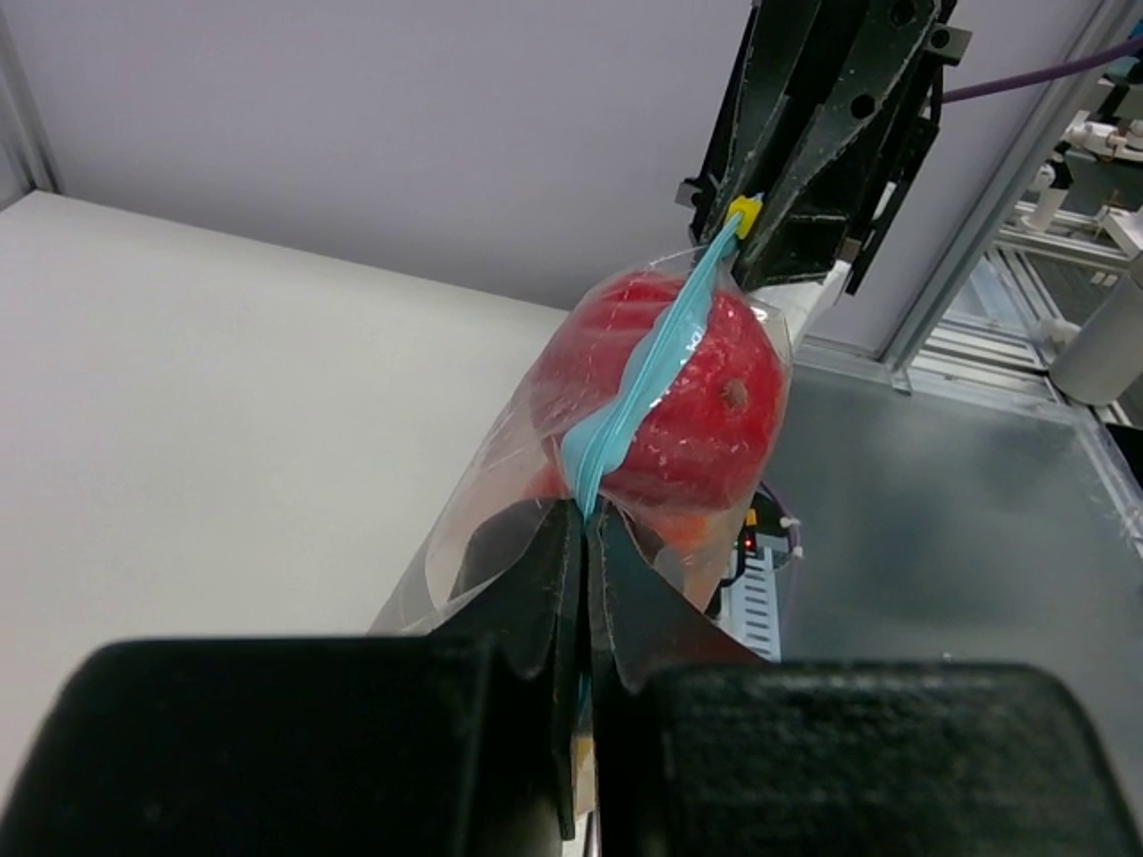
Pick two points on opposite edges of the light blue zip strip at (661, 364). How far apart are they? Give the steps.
True span ≈ 1.2 cm
Endpoints: (635, 348), (677, 375)
Span in pixels = √((677 − 635)² + (375 − 348)²) = 50 px
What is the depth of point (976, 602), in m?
0.600
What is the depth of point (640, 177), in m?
0.719
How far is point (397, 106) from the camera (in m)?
0.698
